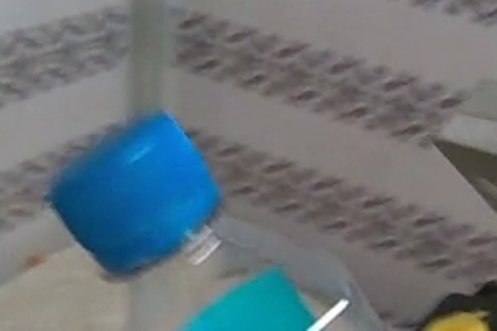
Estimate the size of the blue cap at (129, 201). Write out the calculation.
Real size: about 3.0 cm
Edge pixels: (76, 241), (198, 152)
Apparent size = sqrt((198 - 76)^2 + (241 - 152)^2) = 151 px
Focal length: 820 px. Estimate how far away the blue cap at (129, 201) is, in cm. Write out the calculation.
Distance = focal length * real size / apparent size = 820 * 3.0 / 151 = 16.3 cm
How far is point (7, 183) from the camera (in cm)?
78.9
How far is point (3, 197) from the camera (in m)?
0.79
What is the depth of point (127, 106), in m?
0.91
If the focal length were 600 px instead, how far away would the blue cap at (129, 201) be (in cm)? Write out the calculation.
Distance = focal length * real size / apparent size = 600 * 3.0 / 151 = 11.9 cm
